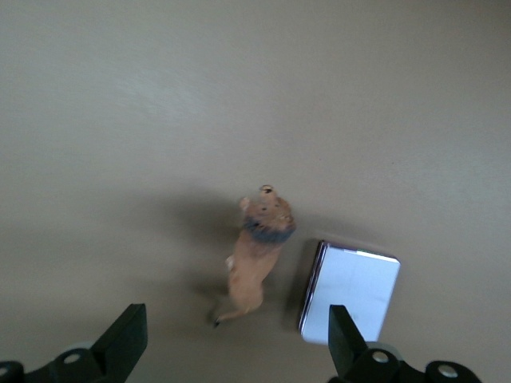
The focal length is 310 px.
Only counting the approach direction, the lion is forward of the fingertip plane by 0.033 m.
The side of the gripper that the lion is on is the right.
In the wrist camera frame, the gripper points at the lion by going up.
